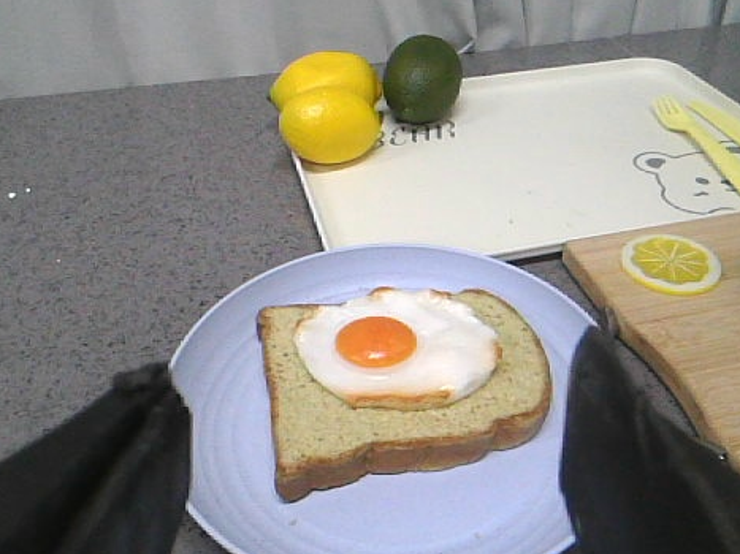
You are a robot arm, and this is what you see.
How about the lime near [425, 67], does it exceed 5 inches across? no
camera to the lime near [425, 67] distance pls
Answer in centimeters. 63 centimeters
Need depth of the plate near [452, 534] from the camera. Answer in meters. 0.34 meters
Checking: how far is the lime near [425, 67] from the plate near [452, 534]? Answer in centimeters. 40 centimeters
